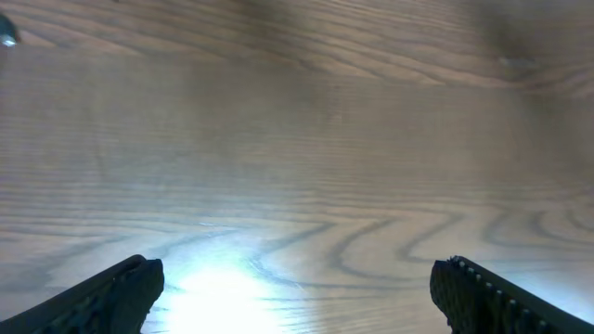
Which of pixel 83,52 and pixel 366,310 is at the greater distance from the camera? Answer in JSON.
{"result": "pixel 366,310"}
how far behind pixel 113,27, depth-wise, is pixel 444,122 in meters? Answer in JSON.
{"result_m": 0.115}
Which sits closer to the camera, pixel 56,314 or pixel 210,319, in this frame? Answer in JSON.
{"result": "pixel 56,314"}
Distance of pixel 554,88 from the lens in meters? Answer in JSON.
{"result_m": 0.474}
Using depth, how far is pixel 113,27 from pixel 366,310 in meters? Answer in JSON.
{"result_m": 0.422}
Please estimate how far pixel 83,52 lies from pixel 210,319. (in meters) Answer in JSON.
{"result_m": 0.298}
